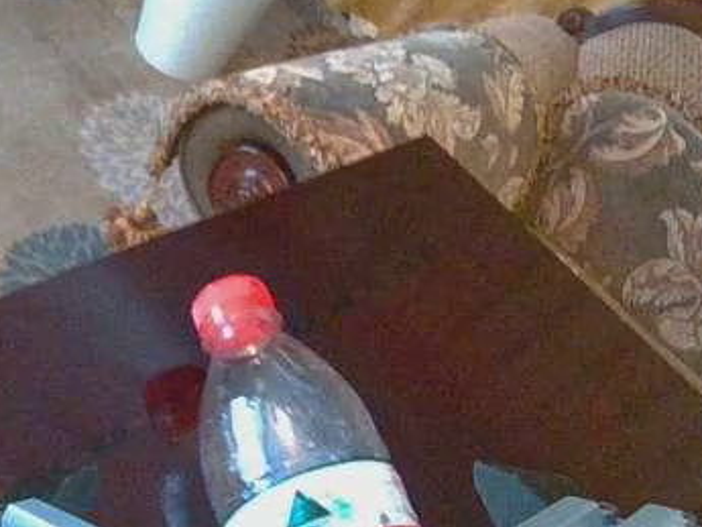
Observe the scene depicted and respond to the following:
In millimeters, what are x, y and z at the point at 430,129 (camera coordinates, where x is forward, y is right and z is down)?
(1086, 101, -176)

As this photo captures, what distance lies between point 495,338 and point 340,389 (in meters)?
0.18

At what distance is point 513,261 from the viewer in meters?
0.51

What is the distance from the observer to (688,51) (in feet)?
4.96

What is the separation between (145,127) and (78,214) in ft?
1.17

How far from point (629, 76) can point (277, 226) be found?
3.885 feet

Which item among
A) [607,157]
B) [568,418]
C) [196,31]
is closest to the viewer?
[568,418]

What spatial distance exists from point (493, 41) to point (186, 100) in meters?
0.61

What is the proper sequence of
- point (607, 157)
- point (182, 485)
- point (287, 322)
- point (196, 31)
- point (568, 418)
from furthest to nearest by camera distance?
point (196, 31) > point (607, 157) > point (568, 418) > point (287, 322) > point (182, 485)

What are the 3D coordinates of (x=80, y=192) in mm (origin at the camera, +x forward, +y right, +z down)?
(1533, -533, -141)

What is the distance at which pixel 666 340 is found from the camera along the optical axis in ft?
4.54

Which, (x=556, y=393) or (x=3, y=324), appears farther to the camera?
(x=556, y=393)

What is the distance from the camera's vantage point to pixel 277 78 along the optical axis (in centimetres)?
97.5

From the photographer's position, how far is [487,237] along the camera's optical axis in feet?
1.68

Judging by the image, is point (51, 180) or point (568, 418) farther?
point (51, 180)

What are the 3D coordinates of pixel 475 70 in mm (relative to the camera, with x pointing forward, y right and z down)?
(1279, 187, -297)

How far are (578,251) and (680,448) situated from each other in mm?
972

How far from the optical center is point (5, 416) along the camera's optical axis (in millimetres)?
271

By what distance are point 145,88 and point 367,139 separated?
42.08 inches

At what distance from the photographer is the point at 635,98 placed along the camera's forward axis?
1.38 metres

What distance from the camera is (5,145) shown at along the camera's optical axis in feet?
4.93

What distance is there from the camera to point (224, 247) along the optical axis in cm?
38.7

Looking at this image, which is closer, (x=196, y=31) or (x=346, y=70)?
(x=346, y=70)
